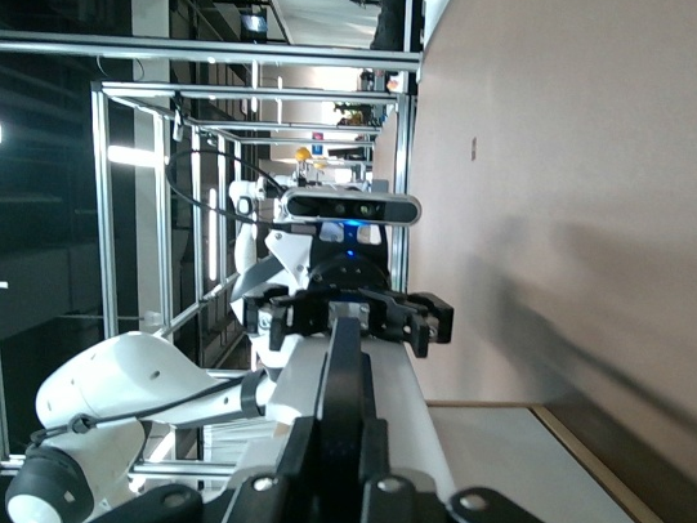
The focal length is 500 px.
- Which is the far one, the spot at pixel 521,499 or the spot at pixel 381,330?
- the spot at pixel 381,330
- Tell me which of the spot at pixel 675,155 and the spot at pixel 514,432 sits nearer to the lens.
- the spot at pixel 675,155
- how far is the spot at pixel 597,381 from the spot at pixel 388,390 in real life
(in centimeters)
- 16.4 cm
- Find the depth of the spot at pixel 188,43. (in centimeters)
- 127.4 cm
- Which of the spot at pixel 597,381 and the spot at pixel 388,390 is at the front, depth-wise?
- the spot at pixel 388,390
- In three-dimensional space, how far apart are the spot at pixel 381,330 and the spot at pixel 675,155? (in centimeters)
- 18.8 cm
